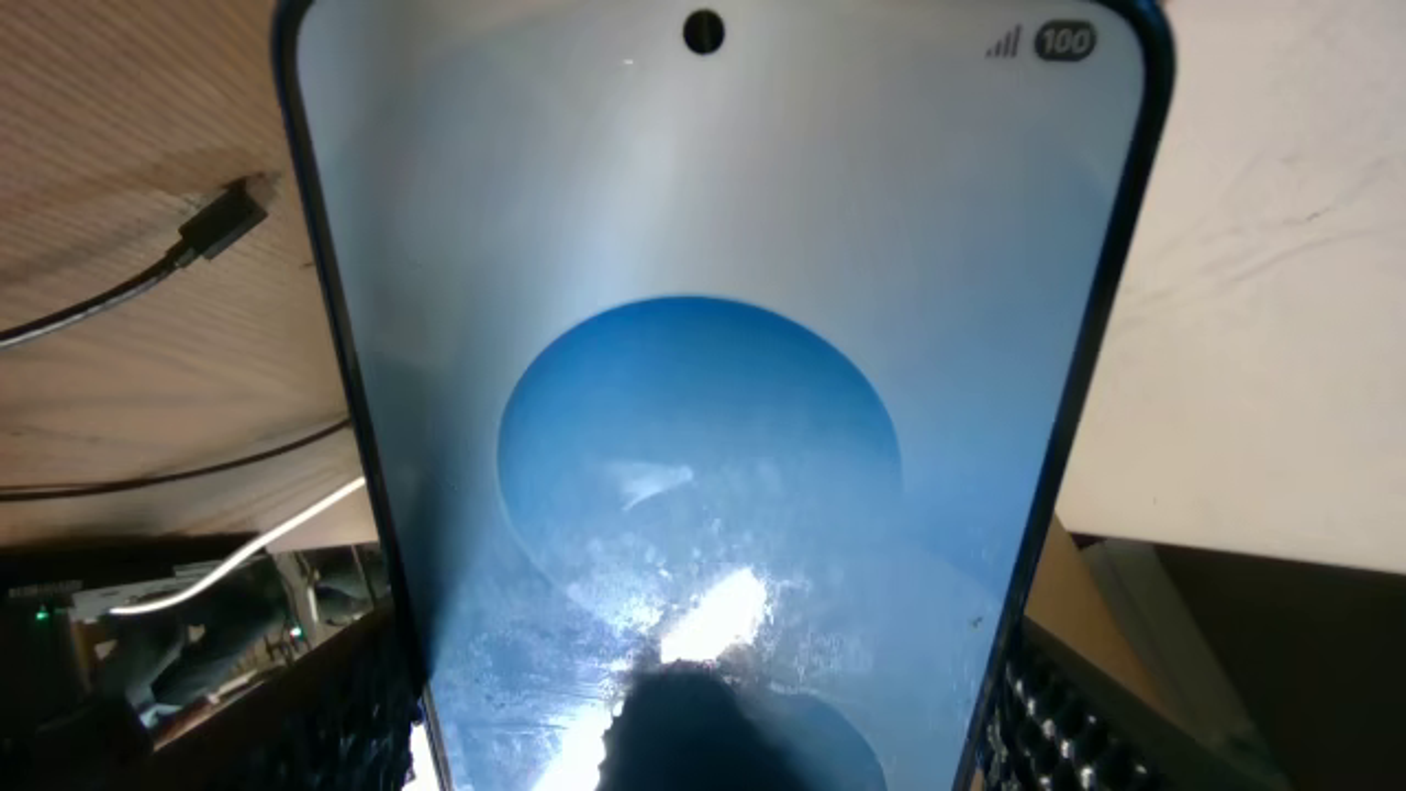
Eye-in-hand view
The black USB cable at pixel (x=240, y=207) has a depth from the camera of 210 mm.
